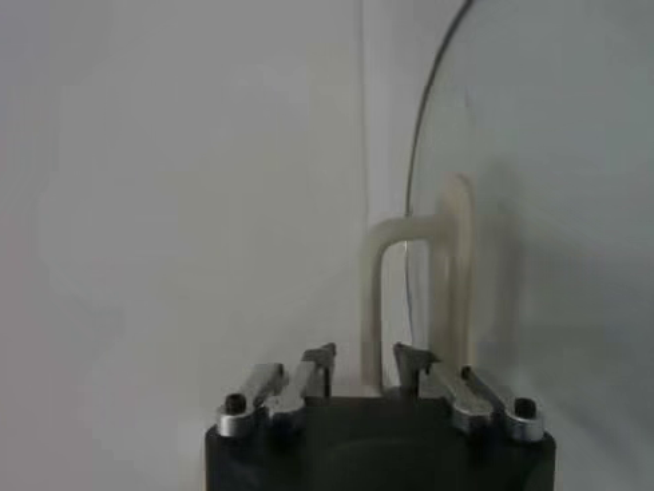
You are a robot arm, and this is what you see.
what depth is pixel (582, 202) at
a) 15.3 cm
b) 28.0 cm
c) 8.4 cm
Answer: a)
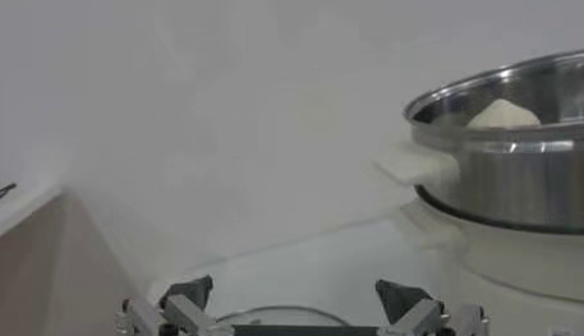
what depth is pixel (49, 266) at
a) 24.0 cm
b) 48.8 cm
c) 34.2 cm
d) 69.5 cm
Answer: d)
